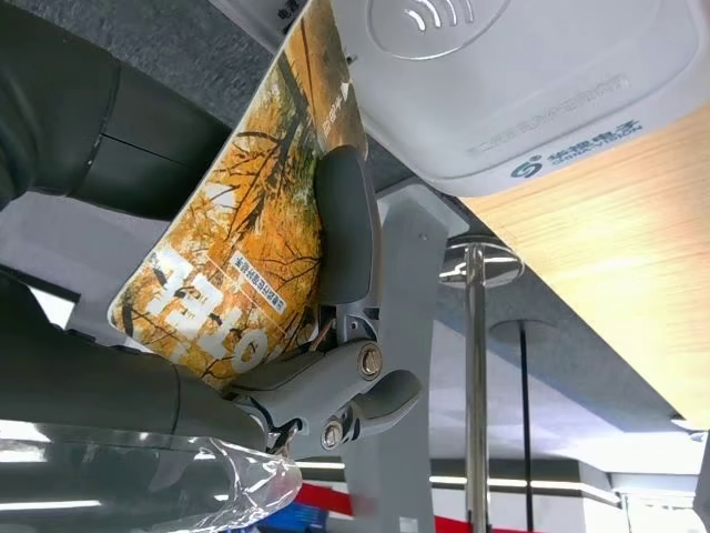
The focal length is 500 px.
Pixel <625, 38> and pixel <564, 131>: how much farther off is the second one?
Around 0.024 metres.
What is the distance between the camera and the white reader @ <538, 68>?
Around 0.118 metres.
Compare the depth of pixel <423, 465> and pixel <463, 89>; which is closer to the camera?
Pixel <463, 89>.
